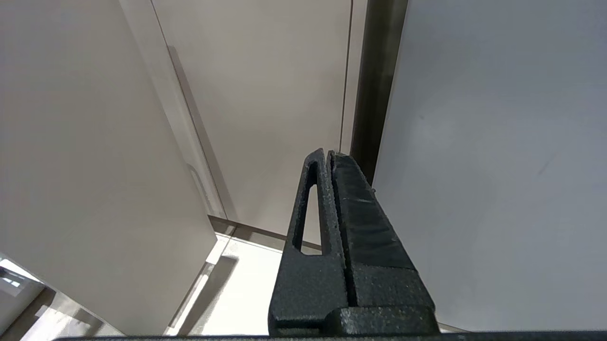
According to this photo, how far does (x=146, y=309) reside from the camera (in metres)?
0.663

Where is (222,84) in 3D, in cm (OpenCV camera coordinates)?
(-14.0, -15.3, 53.5)

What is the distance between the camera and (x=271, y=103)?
525 millimetres

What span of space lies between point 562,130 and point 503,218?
0.526ft

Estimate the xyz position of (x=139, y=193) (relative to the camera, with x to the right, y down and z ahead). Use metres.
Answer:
(-0.299, 0.041, 0.557)

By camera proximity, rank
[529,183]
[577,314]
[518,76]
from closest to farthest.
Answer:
[518,76]
[529,183]
[577,314]

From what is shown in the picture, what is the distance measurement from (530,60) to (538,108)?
57 mm

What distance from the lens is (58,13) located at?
1.146 feet

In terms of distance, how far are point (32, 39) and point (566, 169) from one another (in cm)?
62.2

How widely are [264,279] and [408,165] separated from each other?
63.1 cm

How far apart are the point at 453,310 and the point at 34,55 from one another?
0.839 meters

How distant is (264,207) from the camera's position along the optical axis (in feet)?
2.534

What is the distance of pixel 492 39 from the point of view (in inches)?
11.04

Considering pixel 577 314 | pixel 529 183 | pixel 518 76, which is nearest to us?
pixel 518 76

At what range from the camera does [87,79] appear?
1.318 ft

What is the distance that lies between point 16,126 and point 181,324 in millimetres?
680

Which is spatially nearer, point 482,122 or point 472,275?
point 482,122

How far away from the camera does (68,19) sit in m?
0.360

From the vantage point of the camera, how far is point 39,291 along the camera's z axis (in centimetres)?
82.9

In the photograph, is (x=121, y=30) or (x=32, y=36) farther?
(x=121, y=30)

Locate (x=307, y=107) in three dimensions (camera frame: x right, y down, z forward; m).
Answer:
(0.007, -0.106, 0.503)

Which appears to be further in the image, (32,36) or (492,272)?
(492,272)

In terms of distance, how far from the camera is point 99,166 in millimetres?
460
